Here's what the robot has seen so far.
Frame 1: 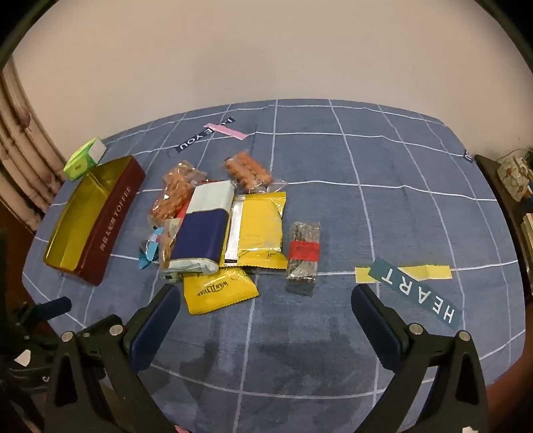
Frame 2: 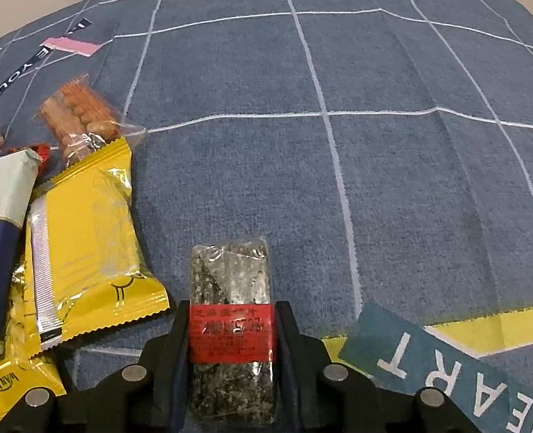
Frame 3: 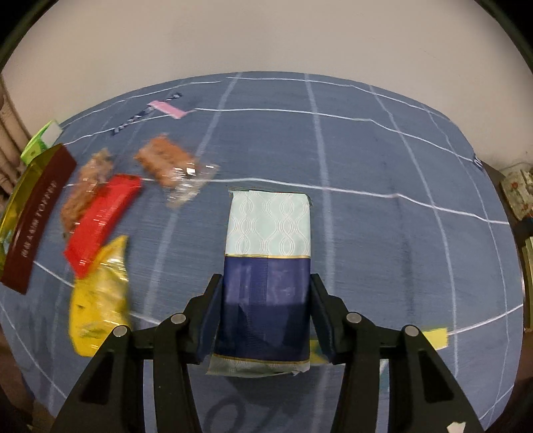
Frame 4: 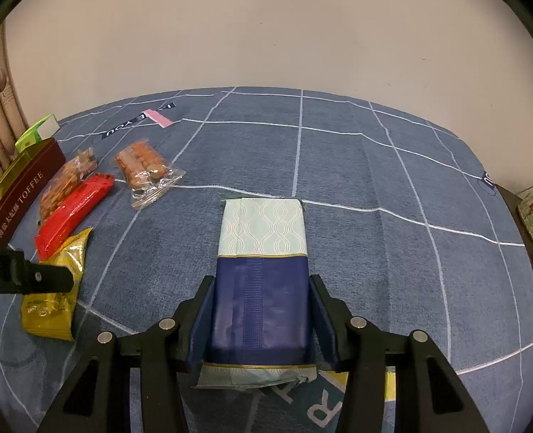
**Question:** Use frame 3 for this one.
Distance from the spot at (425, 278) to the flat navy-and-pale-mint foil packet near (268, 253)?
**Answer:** The real-world distance between the flat navy-and-pale-mint foil packet near (268, 253) and the spot at (425, 278) is approximately 132 millimeters.

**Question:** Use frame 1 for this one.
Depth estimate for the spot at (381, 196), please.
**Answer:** The estimated depth of the spot at (381, 196) from the camera is 243 millimeters.

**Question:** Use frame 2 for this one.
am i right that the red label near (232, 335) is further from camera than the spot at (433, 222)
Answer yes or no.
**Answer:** No.

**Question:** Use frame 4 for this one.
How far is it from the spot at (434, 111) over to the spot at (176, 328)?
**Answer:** Taking depth into account, the spot at (434, 111) and the spot at (176, 328) are 501 millimeters apart.

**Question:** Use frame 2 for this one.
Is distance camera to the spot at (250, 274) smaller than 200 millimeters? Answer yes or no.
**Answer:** Yes.

